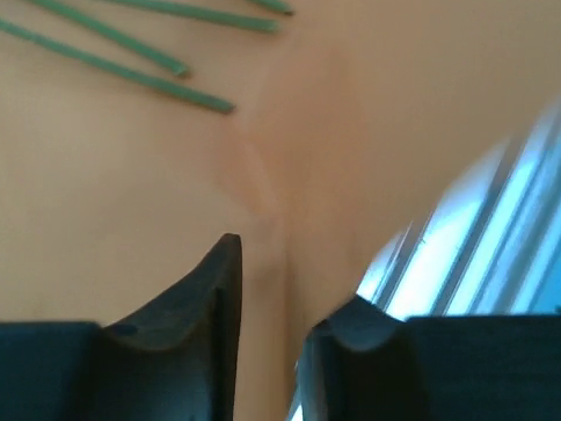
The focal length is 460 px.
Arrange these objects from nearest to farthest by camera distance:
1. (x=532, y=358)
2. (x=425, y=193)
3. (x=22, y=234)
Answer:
1. (x=532, y=358)
2. (x=22, y=234)
3. (x=425, y=193)

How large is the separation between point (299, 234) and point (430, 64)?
4.31 inches

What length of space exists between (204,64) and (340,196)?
3.68 inches

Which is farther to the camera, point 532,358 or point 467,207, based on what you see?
point 467,207

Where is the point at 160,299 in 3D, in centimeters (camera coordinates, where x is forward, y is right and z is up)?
(9.2, -2.4, -1.8)

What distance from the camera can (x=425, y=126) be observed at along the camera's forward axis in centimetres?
23.2

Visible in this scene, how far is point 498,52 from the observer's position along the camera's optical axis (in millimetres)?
234

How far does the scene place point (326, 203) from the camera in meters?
0.225

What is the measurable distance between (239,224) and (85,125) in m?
0.087

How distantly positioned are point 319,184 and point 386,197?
0.118 feet

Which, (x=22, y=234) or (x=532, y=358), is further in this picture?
(x=22, y=234)

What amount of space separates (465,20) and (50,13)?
0.207 m

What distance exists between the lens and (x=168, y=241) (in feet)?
0.697

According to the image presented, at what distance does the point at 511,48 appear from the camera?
9.26 inches

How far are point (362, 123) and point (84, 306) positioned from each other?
0.159 meters

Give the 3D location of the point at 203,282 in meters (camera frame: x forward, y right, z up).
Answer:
(0.104, -0.018, -0.016)

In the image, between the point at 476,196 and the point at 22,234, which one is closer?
the point at 22,234

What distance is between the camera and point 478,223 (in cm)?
24.3

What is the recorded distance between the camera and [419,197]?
235 millimetres

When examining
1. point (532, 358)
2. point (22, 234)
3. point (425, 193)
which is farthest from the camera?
point (425, 193)

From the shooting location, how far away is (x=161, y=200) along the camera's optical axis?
212 mm

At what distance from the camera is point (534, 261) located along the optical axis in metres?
0.247

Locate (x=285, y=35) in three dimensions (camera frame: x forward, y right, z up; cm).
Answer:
(22.5, 0.3, 8.8)
